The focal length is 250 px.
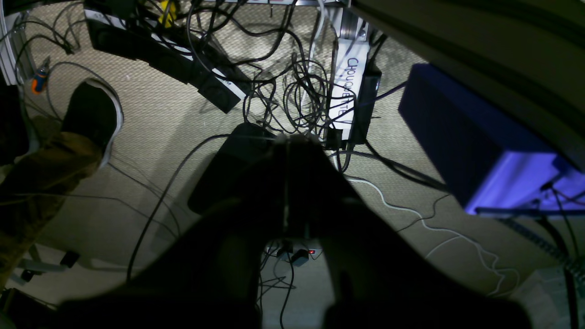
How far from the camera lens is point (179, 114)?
74.5 centimetres

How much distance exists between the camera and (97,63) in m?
0.659

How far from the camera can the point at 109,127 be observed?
73.2 cm

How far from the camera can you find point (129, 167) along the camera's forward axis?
2.854 ft

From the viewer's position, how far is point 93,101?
69.2 centimetres

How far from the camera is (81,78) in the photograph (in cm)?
68.7

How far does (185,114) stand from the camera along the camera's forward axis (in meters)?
0.742

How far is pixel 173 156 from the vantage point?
2.749 ft

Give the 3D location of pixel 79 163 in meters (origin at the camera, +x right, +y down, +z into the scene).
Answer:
(-0.612, -0.010, 0.690)

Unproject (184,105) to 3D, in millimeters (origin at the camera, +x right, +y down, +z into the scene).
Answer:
(-331, -181, 727)

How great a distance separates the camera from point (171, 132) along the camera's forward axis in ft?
2.566

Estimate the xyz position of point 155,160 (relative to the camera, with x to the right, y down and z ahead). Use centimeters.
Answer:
(-48.5, -2.4, 84.8)
